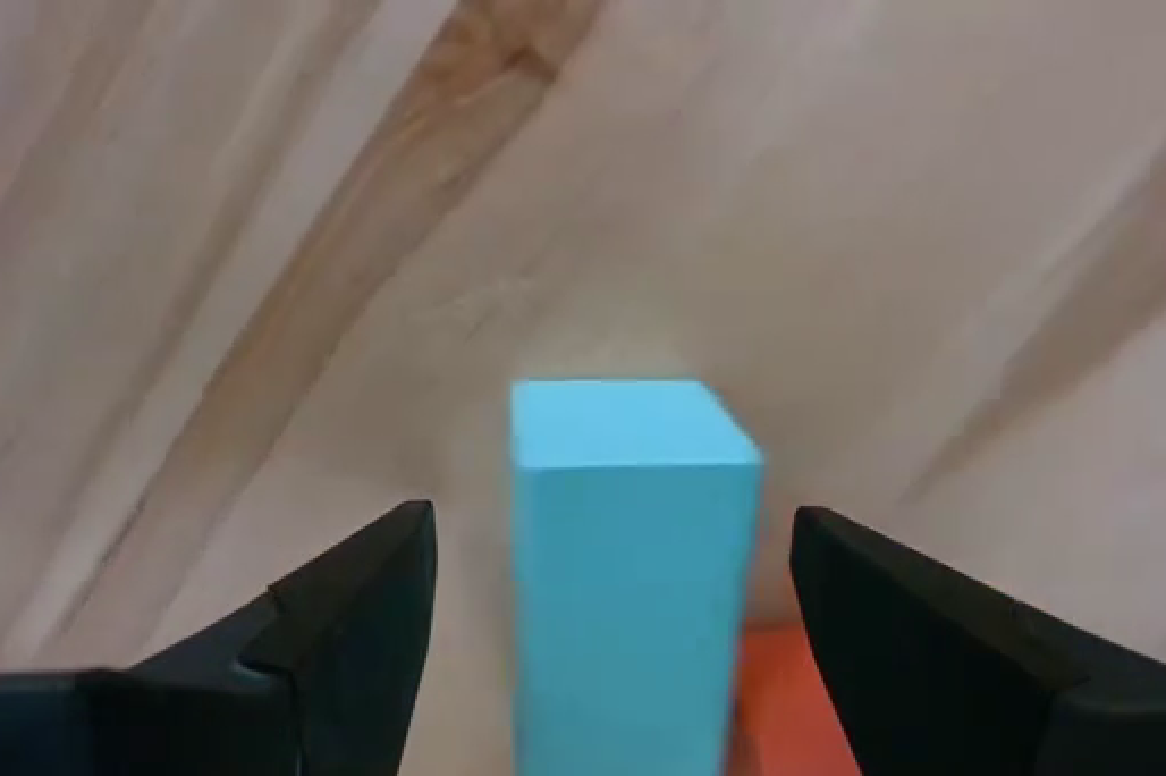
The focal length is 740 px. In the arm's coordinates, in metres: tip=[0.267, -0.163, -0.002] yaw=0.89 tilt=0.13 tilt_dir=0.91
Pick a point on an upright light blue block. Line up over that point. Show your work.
Upright light blue block: at (631, 577)
Spot straight below the gripper: (637, 543)
Gap right in the picture ≈ -0.005 m
Gap up in the picture ≈ 0.008 m (measured parallel to the ground, though from here the point appears below the landing spot)
Picture right, in the arm's axes = (cos(yaw), sin(yaw)) = (cos(0.89), sin(0.89)) = (0.629, 0.777)
Picture up, in the arm's axes = (-sin(yaw), cos(yaw)) = (-0.777, 0.629)
Move = gap right × picture right + gap up × picture up = -0.005 × (0.629, 0.777) + 0.008 × (-0.777, 0.629) = (-0.009, 0.001) m
Goal = tip + move = (0.267, -0.163) + (-0.009, 0.001) = (0.258, -0.162) m
Distance to move = √((-0.009)² + 0.001²) = 0.009 m
Lined up before the move (within 0.02 m)? 0.009 < 0.02, so yes
